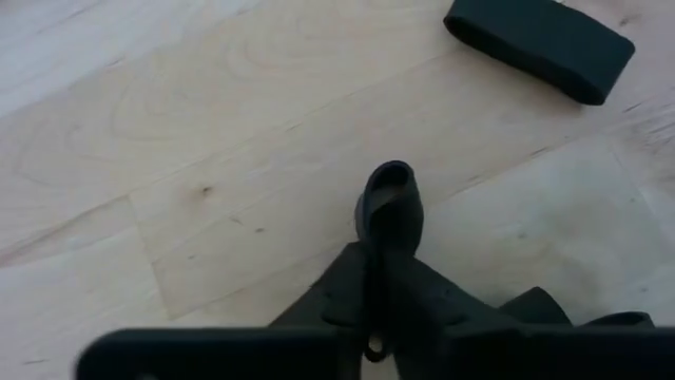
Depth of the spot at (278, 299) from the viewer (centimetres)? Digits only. 11.2
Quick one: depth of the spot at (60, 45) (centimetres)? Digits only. 12.8
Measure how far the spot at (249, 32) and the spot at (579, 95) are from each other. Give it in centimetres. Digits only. 11.6
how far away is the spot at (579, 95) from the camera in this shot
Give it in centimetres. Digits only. 11.1
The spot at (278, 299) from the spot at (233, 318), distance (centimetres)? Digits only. 1.6
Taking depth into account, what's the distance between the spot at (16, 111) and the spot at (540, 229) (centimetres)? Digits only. 19.1
